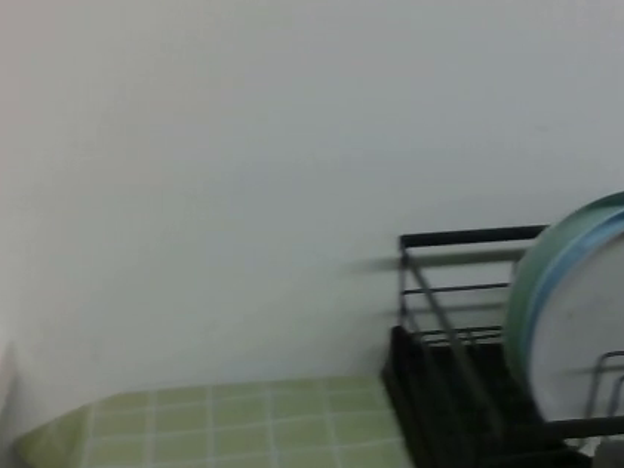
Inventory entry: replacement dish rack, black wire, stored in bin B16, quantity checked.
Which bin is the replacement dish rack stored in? The replacement dish rack is stored in bin B16.
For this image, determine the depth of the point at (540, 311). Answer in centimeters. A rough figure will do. roughly 67 centimeters
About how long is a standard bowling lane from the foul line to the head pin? It is 60 feet, or about 18.3 metres, long.
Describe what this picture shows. A black rack holding round plate-like items stands on a green tiled surface in front of a plain white wall.
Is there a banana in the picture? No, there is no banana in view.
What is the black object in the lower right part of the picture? A black dish rack
